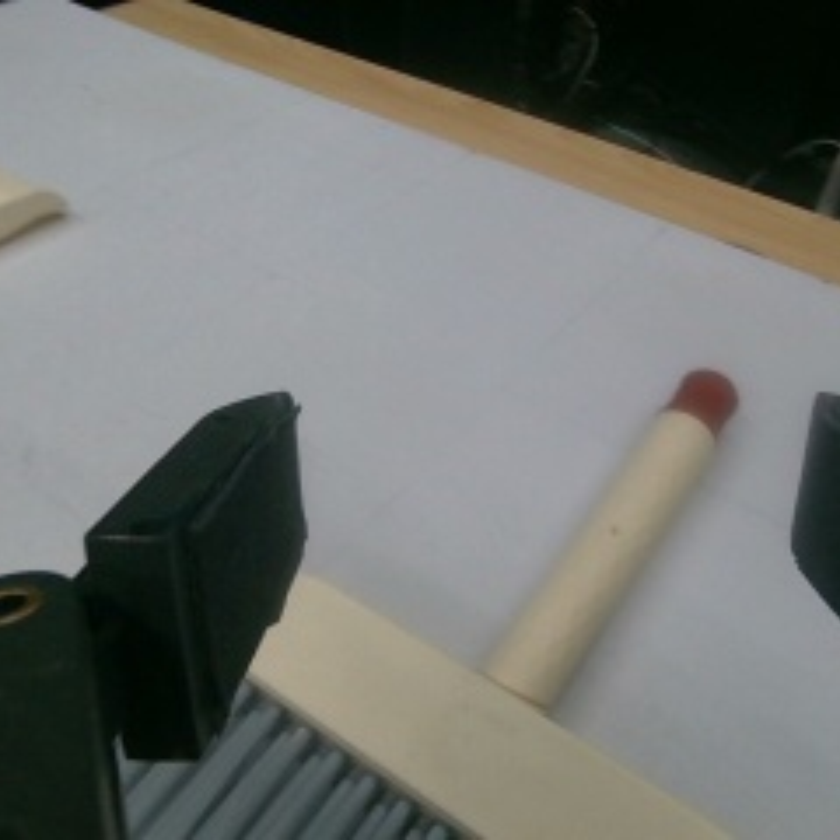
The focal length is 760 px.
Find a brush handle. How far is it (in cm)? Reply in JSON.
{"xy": [533, 663], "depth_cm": 19.7}
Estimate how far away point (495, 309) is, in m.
0.32
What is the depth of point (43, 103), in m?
0.44
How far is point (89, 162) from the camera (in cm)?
39.4
